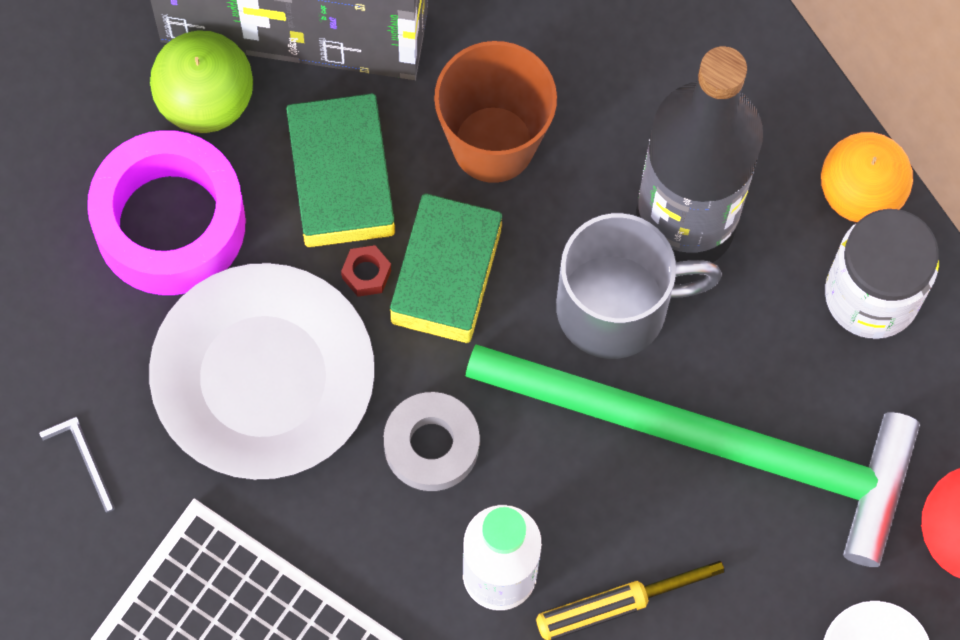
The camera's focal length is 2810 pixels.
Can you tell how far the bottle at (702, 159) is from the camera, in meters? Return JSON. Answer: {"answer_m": 1.90}
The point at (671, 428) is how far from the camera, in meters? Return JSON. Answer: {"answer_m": 2.03}
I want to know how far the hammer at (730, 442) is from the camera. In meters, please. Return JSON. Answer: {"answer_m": 2.03}
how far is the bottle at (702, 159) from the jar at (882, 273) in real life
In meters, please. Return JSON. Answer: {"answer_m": 0.18}
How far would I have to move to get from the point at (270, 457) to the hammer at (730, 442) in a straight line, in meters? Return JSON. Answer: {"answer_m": 0.33}
